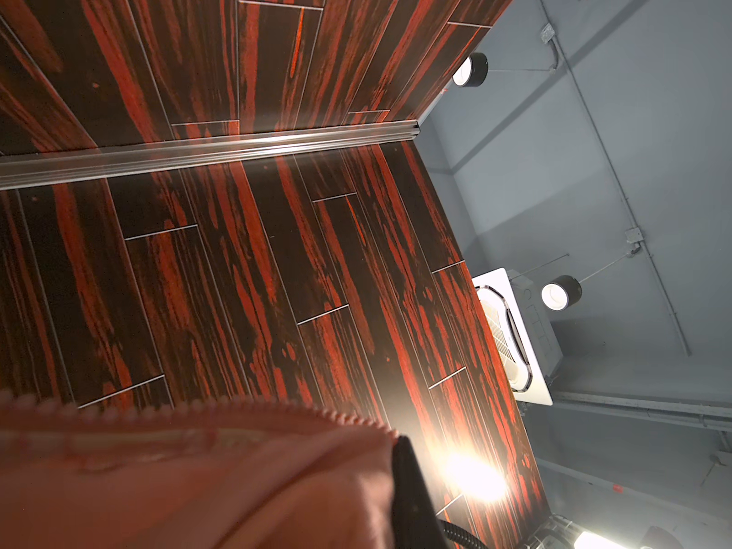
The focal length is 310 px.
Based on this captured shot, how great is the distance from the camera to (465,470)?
0.672 meters

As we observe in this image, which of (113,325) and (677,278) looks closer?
(113,325)

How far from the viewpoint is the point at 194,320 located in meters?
0.559

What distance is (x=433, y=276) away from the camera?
74.3cm

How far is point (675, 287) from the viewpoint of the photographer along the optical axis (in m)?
1.875

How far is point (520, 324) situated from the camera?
6.824ft

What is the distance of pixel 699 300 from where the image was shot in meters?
1.785

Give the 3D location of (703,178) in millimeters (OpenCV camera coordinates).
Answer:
(1948, -522, 1660)

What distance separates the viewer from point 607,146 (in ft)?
6.682

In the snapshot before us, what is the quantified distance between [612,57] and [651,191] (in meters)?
0.842

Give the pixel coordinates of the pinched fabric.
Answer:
[146, 485]

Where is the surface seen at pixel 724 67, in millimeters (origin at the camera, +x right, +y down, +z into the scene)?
(1879, -1019, 1510)

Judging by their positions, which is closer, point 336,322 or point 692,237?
point 336,322

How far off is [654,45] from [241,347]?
2.635 m

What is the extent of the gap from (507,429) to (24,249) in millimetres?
978

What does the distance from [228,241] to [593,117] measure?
100.57 inches

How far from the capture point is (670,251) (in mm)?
1856

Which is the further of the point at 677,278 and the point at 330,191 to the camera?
the point at 677,278
